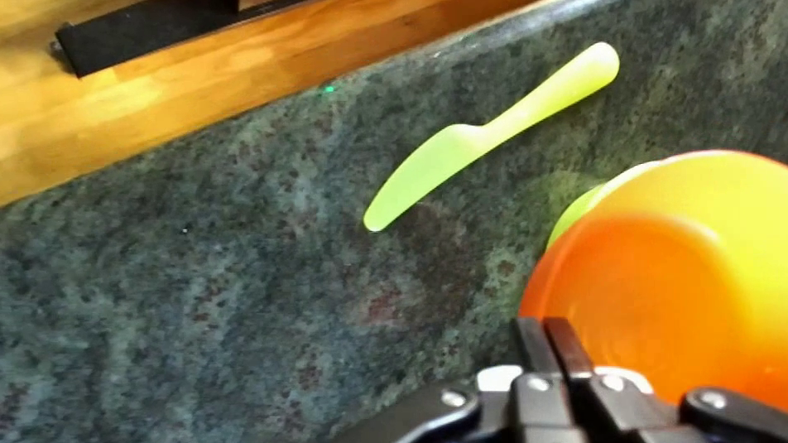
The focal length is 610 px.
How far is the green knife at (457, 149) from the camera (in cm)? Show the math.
Physical size ≈ 16.6 cm
Opposite edges: (367, 208), (614, 49)
Apparent size = √((614 − 367)² + (208 − 49)²) = 294 px
Distance from the camera = focal length × physical size ÷ apparent size = 610 × 16.6 ÷ 294 = 34.4 cm
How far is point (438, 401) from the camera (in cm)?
11.9
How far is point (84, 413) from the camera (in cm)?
28.3
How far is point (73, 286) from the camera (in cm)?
27.4
